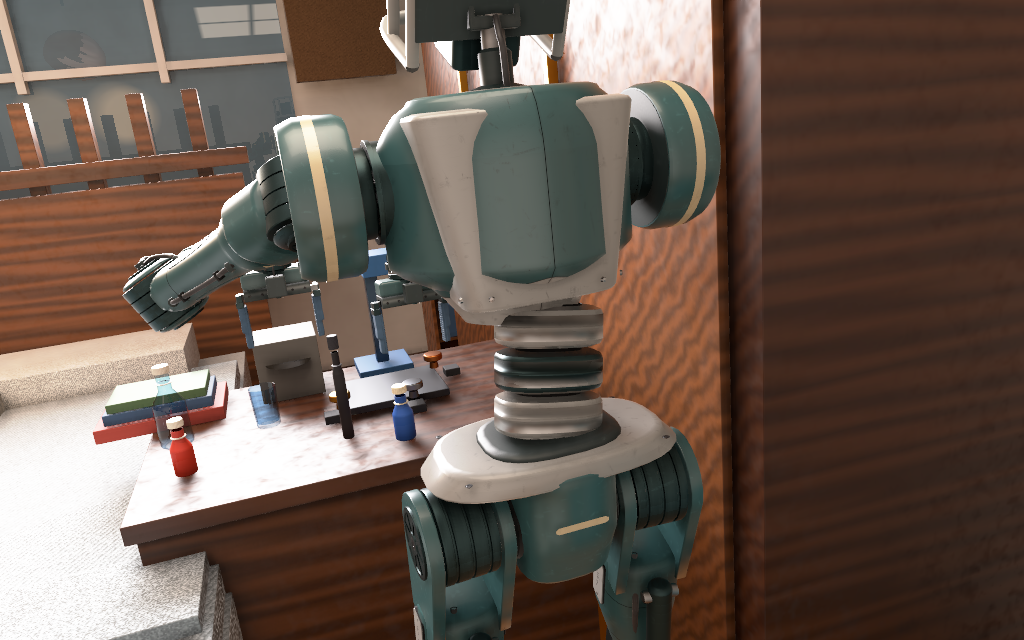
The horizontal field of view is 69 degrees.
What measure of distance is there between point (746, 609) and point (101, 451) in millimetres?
1521

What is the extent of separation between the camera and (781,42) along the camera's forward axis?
0.936 meters

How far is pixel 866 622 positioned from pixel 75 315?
2575 millimetres

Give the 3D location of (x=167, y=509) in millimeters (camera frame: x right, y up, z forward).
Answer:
(-580, -319, 1249)

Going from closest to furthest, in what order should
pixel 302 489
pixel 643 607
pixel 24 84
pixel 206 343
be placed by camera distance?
pixel 643 607 → pixel 302 489 → pixel 206 343 → pixel 24 84

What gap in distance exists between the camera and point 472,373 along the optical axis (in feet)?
5.737

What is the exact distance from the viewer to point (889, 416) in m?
1.145

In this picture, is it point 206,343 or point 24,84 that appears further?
point 24,84

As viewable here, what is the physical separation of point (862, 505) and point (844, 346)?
0.277 m

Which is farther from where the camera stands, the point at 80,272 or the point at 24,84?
the point at 24,84

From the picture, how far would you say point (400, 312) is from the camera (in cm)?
387.0

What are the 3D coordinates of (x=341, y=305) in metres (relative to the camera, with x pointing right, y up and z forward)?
(-0.866, 0.074, 3.764)

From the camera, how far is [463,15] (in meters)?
0.794

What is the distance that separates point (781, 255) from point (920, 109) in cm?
28.6

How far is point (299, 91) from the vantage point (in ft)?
11.386

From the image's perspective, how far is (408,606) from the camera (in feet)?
4.664

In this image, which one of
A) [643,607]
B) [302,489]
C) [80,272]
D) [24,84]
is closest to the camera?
[643,607]

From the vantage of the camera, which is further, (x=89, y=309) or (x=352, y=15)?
(x=352, y=15)

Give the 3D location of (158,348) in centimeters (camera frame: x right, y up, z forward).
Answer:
(-111.4, -9.0, 233.7)

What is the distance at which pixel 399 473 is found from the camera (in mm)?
1336

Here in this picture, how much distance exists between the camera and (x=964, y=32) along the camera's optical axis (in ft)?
3.354

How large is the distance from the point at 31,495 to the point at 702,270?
58.95 inches

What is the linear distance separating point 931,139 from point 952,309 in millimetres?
267
